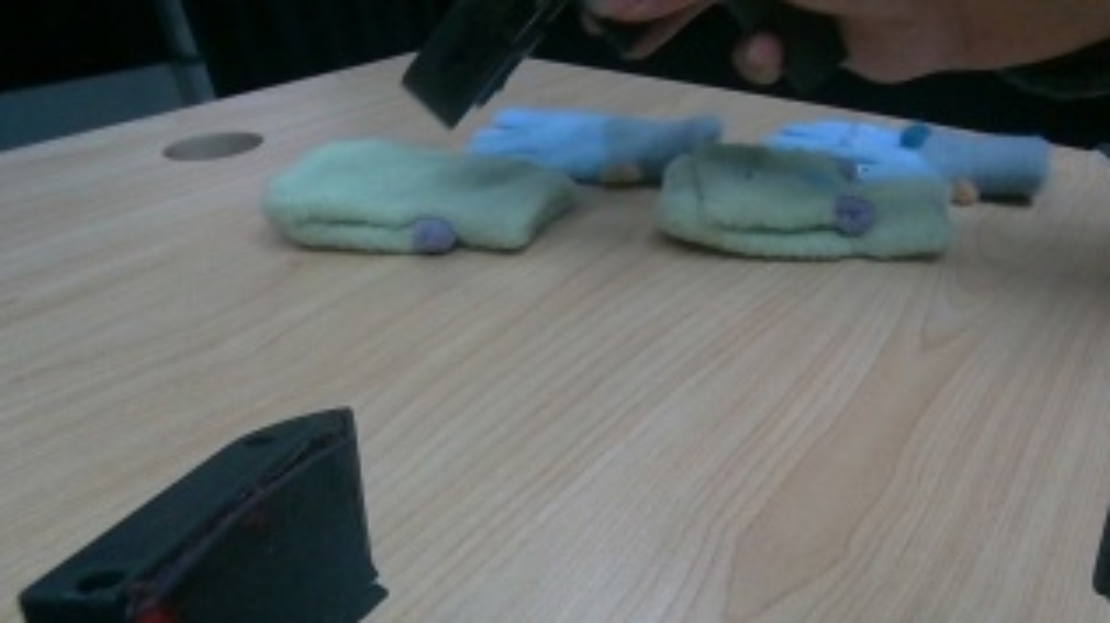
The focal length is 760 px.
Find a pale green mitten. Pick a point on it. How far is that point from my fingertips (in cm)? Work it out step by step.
Where the fingertips would meet: pixel (730, 460), depth ≈ 11.2 cm
Pale green mitten: pixel (758, 201), depth ≈ 28.2 cm
Forward = object depth − fingertip depth = 28.2 − 11.2 = 17.0 cm
Right of the fingertips ≈ 2.6 cm
Down from the fingertips ≈ -8.6 cm
Distance = √(forward² + right² + down²) = √(17.0² + 2.6² + (-8.6)²) = 19.2 cm
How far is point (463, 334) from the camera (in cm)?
24.9
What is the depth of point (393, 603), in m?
0.160
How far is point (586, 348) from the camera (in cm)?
24.3
